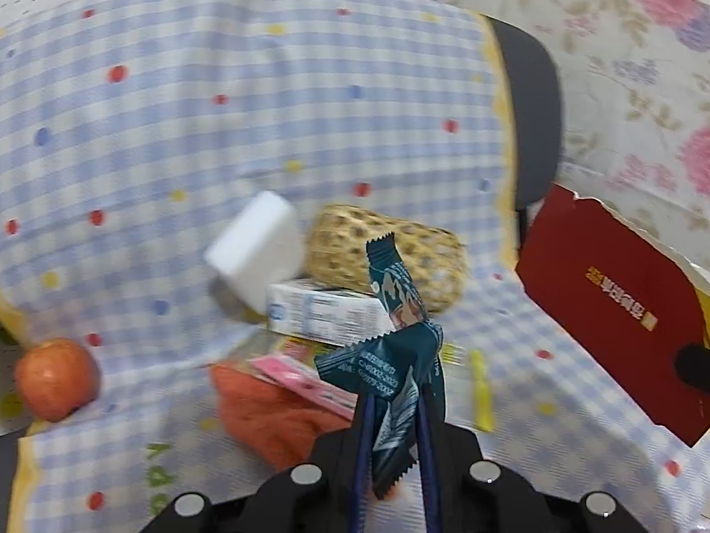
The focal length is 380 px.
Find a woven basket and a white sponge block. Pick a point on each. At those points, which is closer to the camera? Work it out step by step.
Woven basket: at (432, 253), depth ≈ 33.4 cm
White sponge block: at (259, 250), depth ≈ 26.0 cm
Compare the depths: 26.0 < 33.4
Closer to the camera: white sponge block
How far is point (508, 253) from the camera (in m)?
0.479
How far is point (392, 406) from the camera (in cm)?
11.3
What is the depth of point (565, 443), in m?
0.246
